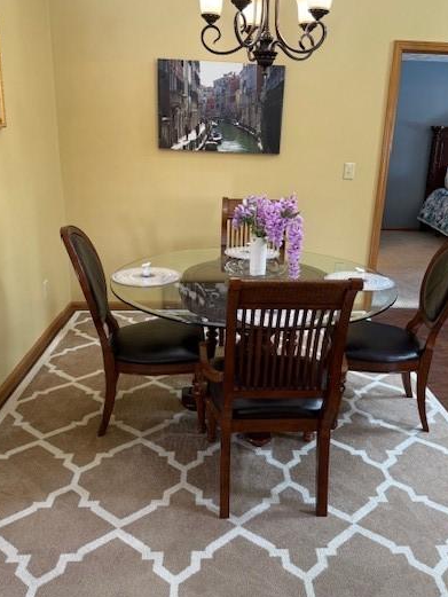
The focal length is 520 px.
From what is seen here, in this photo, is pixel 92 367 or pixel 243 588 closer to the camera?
pixel 243 588

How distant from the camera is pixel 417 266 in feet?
18.7

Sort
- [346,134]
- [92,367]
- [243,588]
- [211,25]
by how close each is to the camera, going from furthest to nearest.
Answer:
[346,134] > [92,367] > [211,25] > [243,588]

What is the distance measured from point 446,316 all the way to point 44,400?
2.09 metres

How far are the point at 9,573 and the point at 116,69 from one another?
3087mm

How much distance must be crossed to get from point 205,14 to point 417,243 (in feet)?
17.7

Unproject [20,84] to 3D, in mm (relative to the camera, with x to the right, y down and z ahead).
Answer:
(-1179, -1241, 3030)

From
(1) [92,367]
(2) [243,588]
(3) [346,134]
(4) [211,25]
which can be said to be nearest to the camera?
(2) [243,588]

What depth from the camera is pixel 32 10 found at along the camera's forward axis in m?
3.19

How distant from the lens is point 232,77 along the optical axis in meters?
3.57

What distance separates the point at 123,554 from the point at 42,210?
232 centimetres

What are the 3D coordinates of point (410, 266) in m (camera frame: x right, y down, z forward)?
(2.07, -0.36, 5.68)

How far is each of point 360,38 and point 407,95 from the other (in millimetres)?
4151

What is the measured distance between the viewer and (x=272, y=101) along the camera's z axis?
3.64 metres

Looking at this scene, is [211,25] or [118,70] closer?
[211,25]

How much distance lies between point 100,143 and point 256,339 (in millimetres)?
2516

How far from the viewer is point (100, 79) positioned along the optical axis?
142 inches

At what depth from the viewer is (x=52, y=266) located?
3.67 metres

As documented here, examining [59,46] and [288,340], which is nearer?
[288,340]

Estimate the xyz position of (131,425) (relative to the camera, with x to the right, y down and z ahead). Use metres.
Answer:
(-0.46, 0.63, 2.61)

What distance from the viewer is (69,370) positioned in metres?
3.15

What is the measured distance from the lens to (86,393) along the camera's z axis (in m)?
2.90

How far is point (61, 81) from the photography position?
3.61 m
